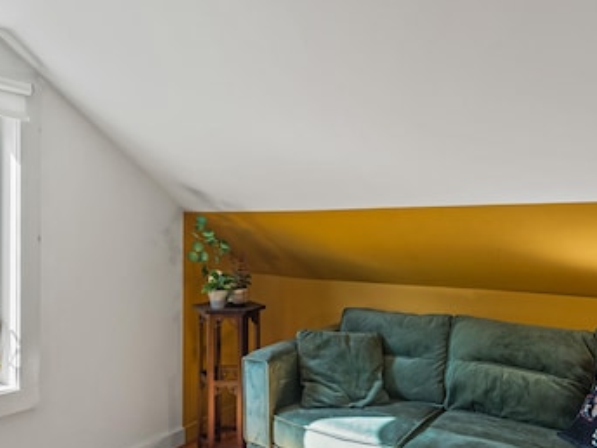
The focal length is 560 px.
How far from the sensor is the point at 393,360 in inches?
113

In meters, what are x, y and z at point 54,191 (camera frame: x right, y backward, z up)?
(-1.12, -2.53, 0.14)

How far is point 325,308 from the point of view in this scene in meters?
3.45

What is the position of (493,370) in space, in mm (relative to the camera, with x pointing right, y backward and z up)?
(898, -2596, -680)

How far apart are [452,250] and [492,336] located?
0.44m

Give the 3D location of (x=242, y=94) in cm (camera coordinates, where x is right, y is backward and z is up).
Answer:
(-21, -212, 48)

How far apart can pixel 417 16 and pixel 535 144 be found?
66 cm

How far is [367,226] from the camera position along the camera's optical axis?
9.09 feet

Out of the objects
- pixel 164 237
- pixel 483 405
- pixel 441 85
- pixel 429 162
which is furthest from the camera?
pixel 164 237

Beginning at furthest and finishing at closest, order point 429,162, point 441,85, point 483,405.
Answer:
point 483,405 → point 429,162 → point 441,85

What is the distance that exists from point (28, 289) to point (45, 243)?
8.5 inches

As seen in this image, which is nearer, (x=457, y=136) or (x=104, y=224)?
(x=457, y=136)

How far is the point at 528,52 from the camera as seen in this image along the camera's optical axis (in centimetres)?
161

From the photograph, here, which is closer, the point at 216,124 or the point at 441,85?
the point at 441,85

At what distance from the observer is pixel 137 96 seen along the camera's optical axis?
235 centimetres

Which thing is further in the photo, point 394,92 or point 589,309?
point 589,309

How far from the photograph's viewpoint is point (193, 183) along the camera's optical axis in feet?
9.55

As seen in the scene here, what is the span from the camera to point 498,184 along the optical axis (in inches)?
87.1

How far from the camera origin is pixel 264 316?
3.66 metres

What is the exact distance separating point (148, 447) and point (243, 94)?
2033 millimetres

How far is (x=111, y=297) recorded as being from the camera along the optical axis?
9.26 ft

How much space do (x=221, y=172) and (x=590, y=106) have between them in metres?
1.60

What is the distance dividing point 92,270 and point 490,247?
1907 millimetres
